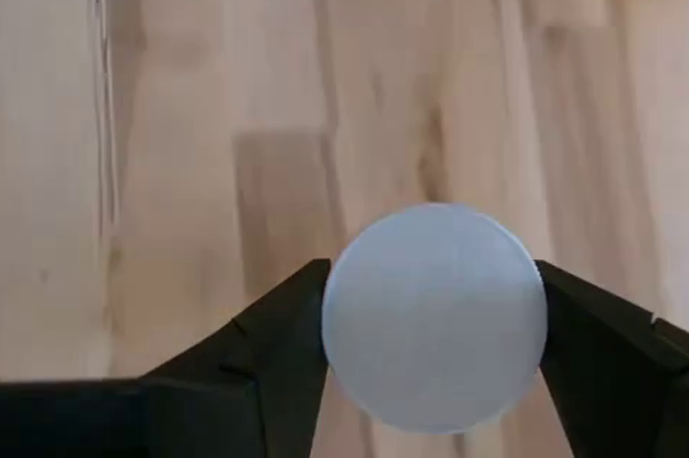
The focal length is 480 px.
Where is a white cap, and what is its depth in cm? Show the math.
Position in the image: (435, 311)
Edges: (323, 318), (546, 318)
Span in pixels = 546 − 323 = 223 px
Actual span ≈ 4.3 cm
Depth = focal length × actual span ÷ span in pixels = 480 × 4.3 ÷ 223 = 9.3 cm
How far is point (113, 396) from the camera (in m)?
0.035
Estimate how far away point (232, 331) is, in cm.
7.2
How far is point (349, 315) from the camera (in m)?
0.089
